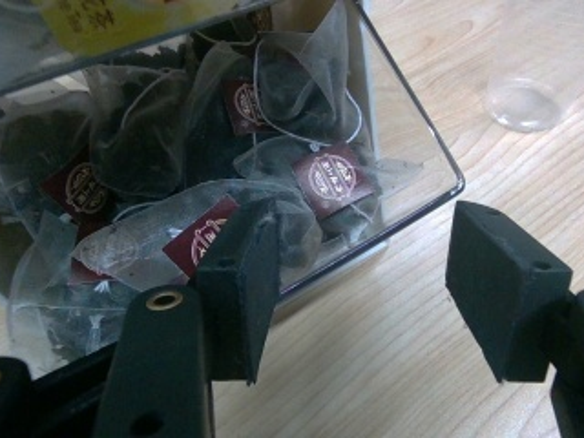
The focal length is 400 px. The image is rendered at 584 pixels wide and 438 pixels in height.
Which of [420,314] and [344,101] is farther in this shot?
[420,314]

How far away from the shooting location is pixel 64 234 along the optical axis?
0.118m

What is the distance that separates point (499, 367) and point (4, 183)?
0.137 meters

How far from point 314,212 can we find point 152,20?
0.219 feet

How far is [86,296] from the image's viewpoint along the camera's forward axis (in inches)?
4.37

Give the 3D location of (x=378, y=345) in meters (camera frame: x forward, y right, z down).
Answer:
(0.164, 0.037, 0.054)

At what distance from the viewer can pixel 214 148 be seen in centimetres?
12.7

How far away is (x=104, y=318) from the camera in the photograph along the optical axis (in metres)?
0.106

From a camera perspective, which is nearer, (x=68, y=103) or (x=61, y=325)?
(x=61, y=325)

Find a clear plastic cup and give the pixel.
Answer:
[533,62]

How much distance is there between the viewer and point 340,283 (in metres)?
0.183

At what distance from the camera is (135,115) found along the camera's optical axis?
126 mm

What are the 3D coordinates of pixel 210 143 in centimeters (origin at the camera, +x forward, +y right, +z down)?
(12.7, -2.5, -2.4)

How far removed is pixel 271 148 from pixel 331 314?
8.5cm

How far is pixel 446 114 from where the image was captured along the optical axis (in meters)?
0.247

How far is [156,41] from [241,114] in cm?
5.6

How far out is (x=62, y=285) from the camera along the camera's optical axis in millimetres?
112

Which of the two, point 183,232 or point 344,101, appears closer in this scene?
point 183,232
